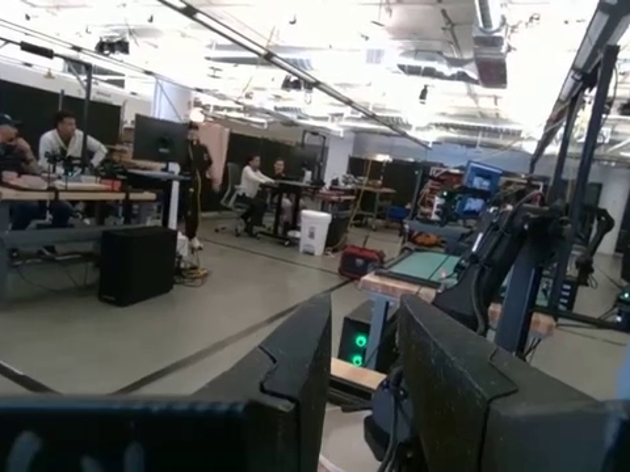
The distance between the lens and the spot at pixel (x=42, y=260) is 388 cm.
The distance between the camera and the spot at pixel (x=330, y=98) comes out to 549 cm.
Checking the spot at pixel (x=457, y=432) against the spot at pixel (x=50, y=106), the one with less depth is the spot at pixel (x=457, y=432).
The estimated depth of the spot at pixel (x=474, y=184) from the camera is 329 cm.
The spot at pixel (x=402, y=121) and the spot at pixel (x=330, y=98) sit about 97 cm from each other.
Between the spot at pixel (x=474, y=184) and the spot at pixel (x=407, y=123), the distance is 238 cm.
